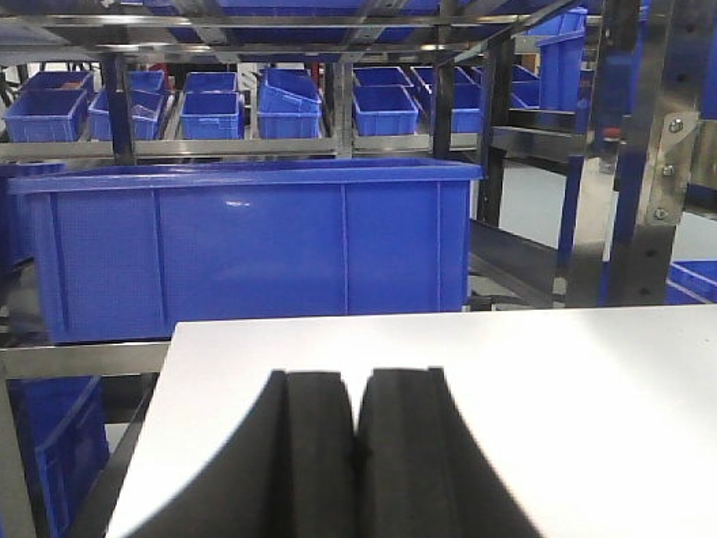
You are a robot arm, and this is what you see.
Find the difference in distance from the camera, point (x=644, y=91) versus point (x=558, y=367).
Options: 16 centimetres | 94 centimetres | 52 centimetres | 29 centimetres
16 centimetres
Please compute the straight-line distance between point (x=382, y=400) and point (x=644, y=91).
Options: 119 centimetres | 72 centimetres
72 centimetres
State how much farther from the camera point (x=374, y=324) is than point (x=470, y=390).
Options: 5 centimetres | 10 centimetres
10 centimetres
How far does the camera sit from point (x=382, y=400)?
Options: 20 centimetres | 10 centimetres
10 centimetres
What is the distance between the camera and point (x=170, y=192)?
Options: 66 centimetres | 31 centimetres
66 centimetres
